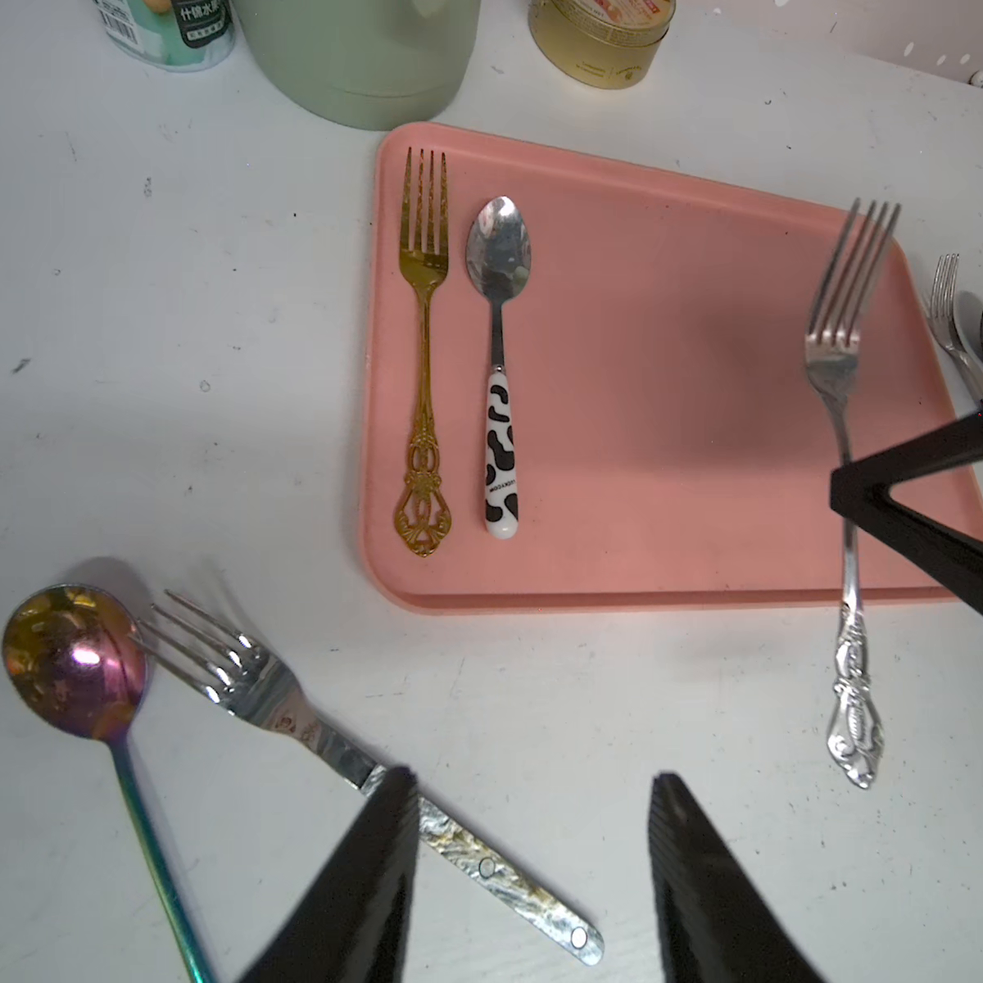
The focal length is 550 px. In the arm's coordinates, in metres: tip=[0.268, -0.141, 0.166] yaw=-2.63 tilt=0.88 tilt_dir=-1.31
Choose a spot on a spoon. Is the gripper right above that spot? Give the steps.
Spoon: at (496, 243)
Where the gripper would land: (435, 745)
Error right in the image ≈ 0.015 m
Error up in the image ≈ 0.237 m
Image right, in the arm's axes = (cos(yaw), sin(yaw)) = (cos(-2.63), sin(-2.63)) = (-0.872, -0.490)
Image up, in the arm's axes = (-sin(yaw), cos(yaw)) = (0.490, -0.872)
Move = error right · image right + error up · image up = 0.015 · (-0.872, -0.490) + 0.237 · (0.490, -0.872) = (0.103, -0.214) m
Target = tip + move = (0.268, -0.141) + (0.103, -0.214) = (0.371, -0.355) m
Distance to move = √(0.103² + (-0.214)²) = 0.237 m
Lined up (within 0.02 m)? 0.237 ≥ 0.02, so no
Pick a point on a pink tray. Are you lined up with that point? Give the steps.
Pink tray: at (677, 455)
Where the gripper would land: (435, 745)
Error right in the image ≈ 0.125 m
Error up in the image ≈ 0.139 m
Image right, in the arm's axes = (cos(yaw), sin(yaw)) = (cos(-2.63), sin(-2.63)) = (-0.872, -0.490)
Image up, in the arm's axes = (-sin(yaw), cos(yaw)) = (0.490, -0.872)
Move = error right · image right + error up · image up = 0.125 · (-0.872, -0.490) + 0.139 · (0.490, -0.872) = (-0.041, -0.182) m
Target = tip + move = (0.268, -0.141) + (-0.041, -0.182) = (0.227, -0.323) m
Distance to move = √((-0.041)² + (-0.182)²) = 0.187 m
Lined up (within 0.02 m)? 0.187 ≥ 0.02, so no
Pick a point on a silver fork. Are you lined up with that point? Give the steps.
Silver fork: at (246, 681)
Where the gripper would land: (435, 745)
Error right in the image ≈ -0.077 m
Error up in the image ≈ 0.022 m
Image right, in the arm's axes = (cos(yaw), sin(yaw)) = (cos(-2.63), sin(-2.63)) = (-0.872, -0.490)
Image up, in the arm's axes = (-sin(yaw), cos(yaw)) = (0.490, -0.872)
Move = error right · image right + error up · image up = -0.077 · (-0.872, -0.490) + 0.022 · (0.490, -0.872) = (0.078, 0.019) m
Target = tip + move = (0.268, -0.141) + (0.078, 0.019) = (0.346, -0.122) m
Distance to move = √(0.078² + 0.019²) = 0.080 m
Lined up (within 0.02 m)? 0.080 ≥ 0.02, so no
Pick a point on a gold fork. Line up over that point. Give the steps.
Gold fork: at (426, 251)
Where the gripper would land: (435, 745)
Error right in the image ≈ -0.022 m
Error up in the image ≈ 0.235 m
Image right, in the arm's axes = (cos(yaw), sin(yaw)) = (cos(-2.63), sin(-2.63)) = (-0.872, -0.490)
Image up, in the arm's axes = (-sin(yaw), cos(yaw)) = (0.490, -0.872)
Move = error right · image right + error up · image up = -0.022 · (-0.872, -0.490) + 0.235 · (0.490, -0.872) = (0.134, -0.194) m
Target = tip + move = (0.268, -0.141) + (0.134, -0.194) = (0.402, -0.335) m
Distance to move = √(0.134² + (-0.194)²) = 0.236 m
Lined up to begin with (within 0.02 m)? 0.236 ≥ 0.02, so no
